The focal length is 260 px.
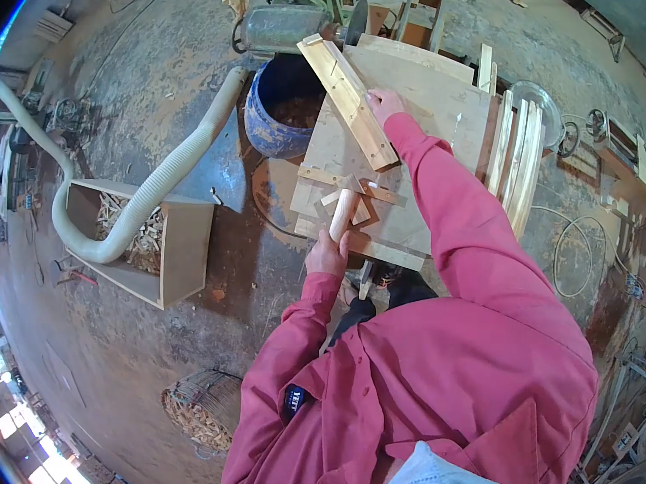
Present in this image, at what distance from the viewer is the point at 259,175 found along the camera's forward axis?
1.493 meters

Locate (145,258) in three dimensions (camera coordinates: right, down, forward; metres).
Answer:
(-1.182, 0.101, 1.443)

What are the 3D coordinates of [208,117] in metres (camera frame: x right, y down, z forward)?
(-0.640, -0.683, 1.219)

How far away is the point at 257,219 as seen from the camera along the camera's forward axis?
1527 millimetres

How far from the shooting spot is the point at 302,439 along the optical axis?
23.1 centimetres

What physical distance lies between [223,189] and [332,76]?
1.197 meters

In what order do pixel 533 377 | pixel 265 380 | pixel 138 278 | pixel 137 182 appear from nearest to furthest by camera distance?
pixel 533 377, pixel 265 380, pixel 138 278, pixel 137 182

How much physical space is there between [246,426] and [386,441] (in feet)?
0.675

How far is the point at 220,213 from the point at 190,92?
0.980 m

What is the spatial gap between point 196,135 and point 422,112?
111.8 centimetres

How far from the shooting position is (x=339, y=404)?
10.61 inches

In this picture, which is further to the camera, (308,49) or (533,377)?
(308,49)

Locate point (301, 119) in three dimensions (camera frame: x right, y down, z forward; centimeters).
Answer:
(-11.3, -60.8, 119.7)

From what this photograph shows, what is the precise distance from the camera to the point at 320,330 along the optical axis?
49.0 centimetres

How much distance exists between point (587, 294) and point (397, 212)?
79.66 inches

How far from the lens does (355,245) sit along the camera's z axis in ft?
2.124

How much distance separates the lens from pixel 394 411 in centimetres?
21.1

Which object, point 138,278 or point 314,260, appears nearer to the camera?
point 314,260

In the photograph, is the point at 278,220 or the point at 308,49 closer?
the point at 308,49

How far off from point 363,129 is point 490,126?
1.136 feet

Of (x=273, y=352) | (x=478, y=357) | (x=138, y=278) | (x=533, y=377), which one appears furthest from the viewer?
(x=138, y=278)

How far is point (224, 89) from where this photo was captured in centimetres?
129.2

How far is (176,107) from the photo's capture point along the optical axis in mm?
1553
